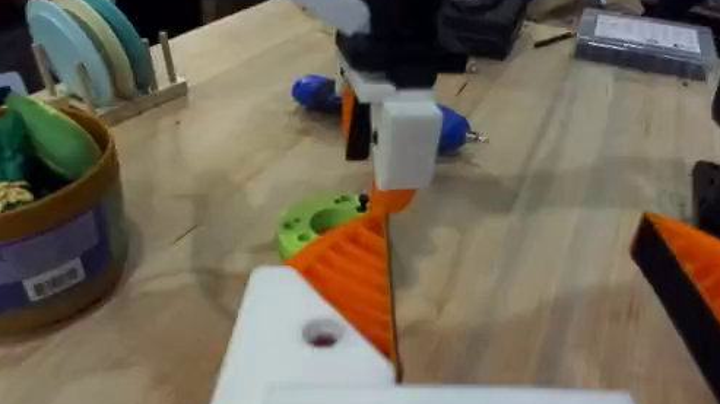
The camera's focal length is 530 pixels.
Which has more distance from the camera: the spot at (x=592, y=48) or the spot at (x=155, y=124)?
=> the spot at (x=592, y=48)
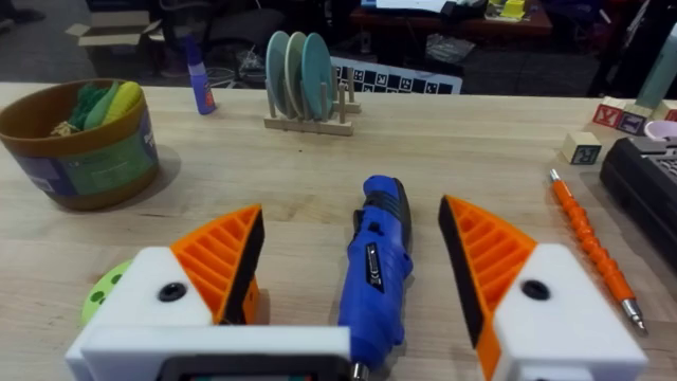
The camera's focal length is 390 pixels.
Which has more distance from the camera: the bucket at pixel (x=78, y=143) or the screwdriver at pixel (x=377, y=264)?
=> the bucket
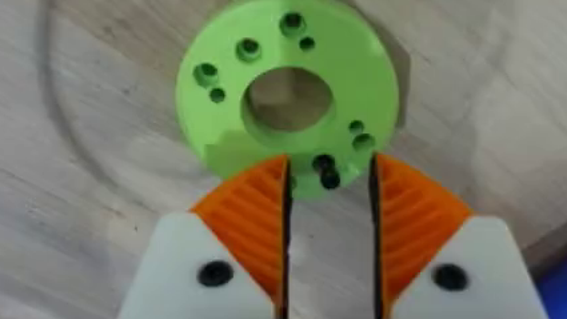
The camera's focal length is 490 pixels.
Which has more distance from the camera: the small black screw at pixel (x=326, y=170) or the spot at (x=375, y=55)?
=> the small black screw at pixel (x=326, y=170)
